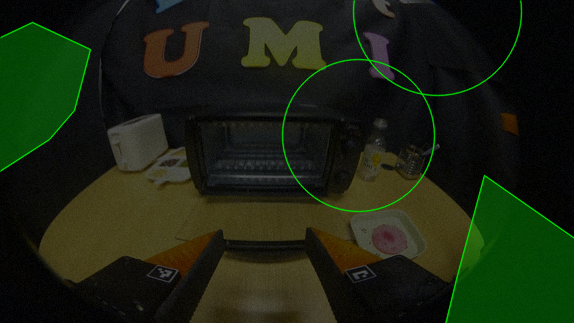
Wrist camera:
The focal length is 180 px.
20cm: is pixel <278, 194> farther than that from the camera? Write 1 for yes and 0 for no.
1
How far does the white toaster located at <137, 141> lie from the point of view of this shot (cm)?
36.5cm
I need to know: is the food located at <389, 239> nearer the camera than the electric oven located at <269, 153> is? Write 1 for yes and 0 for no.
1
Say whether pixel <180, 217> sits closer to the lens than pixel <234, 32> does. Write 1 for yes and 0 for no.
1
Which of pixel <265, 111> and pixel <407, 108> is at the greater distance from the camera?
pixel <407, 108>
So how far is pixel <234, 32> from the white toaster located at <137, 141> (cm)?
57.3cm
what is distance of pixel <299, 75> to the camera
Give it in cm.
58.8cm
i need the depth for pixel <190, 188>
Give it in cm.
36.3cm
